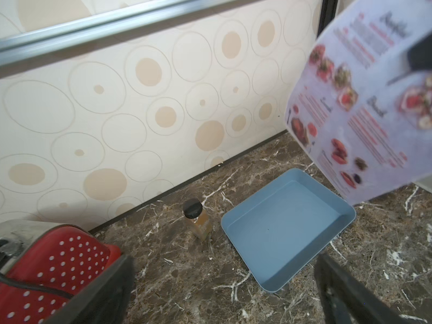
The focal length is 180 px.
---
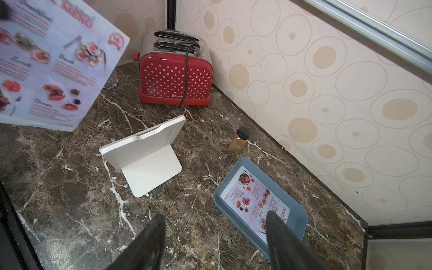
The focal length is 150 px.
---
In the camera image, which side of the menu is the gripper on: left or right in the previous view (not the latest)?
Left
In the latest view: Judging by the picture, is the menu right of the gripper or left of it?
Left
